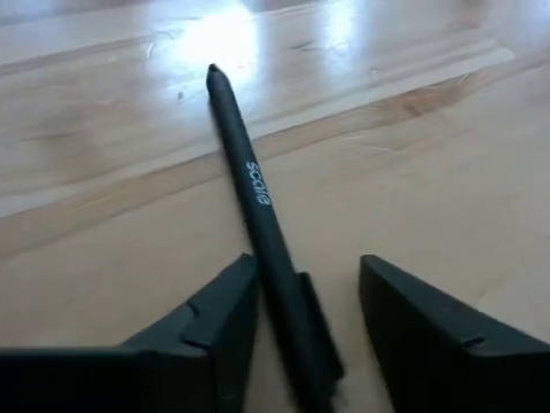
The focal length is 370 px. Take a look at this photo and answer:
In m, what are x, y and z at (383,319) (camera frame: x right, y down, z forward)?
(0.026, 0.027, 0.087)

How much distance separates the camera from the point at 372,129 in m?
0.13

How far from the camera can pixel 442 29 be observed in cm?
16.9

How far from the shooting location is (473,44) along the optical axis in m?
0.16

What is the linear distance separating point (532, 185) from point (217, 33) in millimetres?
136

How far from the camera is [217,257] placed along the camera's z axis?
0.349ft

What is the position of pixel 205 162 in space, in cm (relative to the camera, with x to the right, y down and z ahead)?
(-2.2, -1.4, 11.8)

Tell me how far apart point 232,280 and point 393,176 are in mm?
62

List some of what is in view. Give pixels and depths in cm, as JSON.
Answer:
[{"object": "thin dark pen", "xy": [253, 182], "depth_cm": 10.7}]

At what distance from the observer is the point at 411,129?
129 millimetres

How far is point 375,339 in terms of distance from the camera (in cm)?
9.2

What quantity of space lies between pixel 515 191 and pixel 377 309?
6.3cm

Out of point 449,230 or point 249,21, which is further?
point 249,21

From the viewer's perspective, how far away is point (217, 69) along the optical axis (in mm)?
137

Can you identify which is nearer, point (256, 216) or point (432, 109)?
point (256, 216)

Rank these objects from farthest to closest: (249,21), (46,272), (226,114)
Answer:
1. (249,21)
2. (226,114)
3. (46,272)

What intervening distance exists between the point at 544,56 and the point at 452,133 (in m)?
0.07

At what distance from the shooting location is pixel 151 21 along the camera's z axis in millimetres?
167
